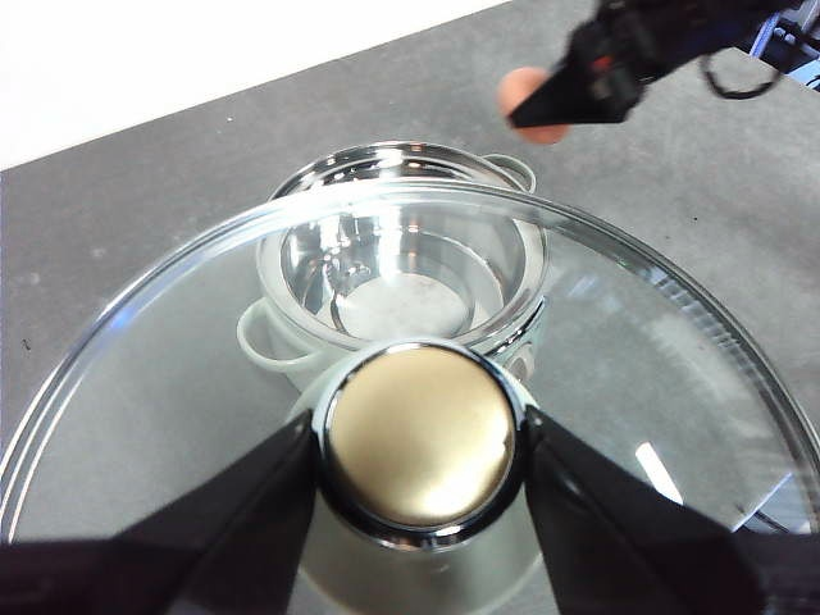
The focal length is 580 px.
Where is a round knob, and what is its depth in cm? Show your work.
Location: (423, 426)
Opposite edges: (328, 436), (514, 436)
Size in pixels = 514 - 328 = 186 px
Physical size ≈ 3.6 cm
Distance = focal length * physical size / size in pixels = 580 * 3.6 / 186 = 11.2 cm
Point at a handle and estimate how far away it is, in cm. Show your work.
Location: (283, 365)
Opposite edges: (243, 314), (300, 369)
Size in pixels = sqrt((300 - 243)^2 + (369 - 314)^2) = 79 px
Physical size ≈ 6.5 cm
Distance = focal length * physical size / size in pixels = 580 * 6.5 / 79 = 47.7 cm
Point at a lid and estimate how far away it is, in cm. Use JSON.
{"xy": [633, 358], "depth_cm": 56.6}
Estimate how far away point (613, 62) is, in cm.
39.4
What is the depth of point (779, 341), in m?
0.584
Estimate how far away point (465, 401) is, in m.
0.116
